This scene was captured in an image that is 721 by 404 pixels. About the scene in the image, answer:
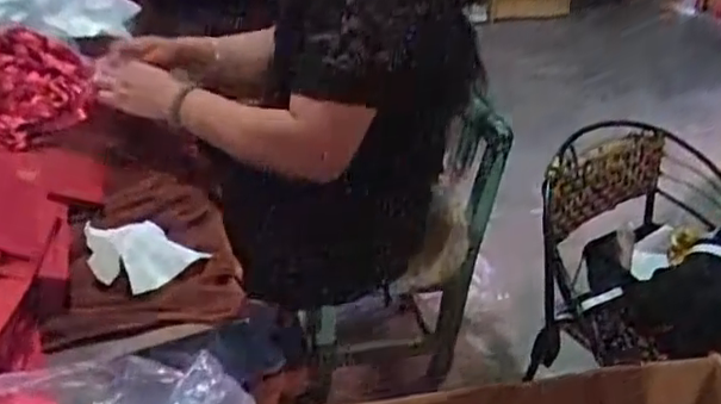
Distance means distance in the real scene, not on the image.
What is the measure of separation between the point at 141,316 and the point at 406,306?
56.9 centimetres

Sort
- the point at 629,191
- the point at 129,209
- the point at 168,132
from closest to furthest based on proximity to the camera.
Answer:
the point at 129,209 < the point at 168,132 < the point at 629,191

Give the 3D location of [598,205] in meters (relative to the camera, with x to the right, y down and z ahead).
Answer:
(0.365, 0.005, 1.139)

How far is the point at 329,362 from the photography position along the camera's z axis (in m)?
1.237

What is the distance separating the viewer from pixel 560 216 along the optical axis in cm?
105.2

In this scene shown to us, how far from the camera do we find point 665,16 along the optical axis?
2.650 meters

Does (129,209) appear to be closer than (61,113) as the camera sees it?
Yes

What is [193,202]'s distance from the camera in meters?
0.950

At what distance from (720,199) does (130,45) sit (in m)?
0.997

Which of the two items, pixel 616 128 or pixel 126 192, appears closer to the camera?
pixel 126 192

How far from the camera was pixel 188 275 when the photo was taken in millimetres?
811

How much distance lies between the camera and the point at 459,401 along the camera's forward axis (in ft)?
2.664

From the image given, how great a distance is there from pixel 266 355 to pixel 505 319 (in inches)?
20.92

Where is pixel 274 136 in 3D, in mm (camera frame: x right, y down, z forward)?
(-109, -83, 944)

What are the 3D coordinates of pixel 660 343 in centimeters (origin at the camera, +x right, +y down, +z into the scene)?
(44.7, 21.1, 110.7)

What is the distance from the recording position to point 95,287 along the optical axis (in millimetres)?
773

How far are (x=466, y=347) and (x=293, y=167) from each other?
24.57 inches

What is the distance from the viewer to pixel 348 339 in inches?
48.09

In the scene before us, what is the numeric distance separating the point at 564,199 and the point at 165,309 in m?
0.592

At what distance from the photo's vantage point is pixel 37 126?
3.629 feet

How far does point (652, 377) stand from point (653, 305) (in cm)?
24.1

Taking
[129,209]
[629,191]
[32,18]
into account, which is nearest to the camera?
[129,209]
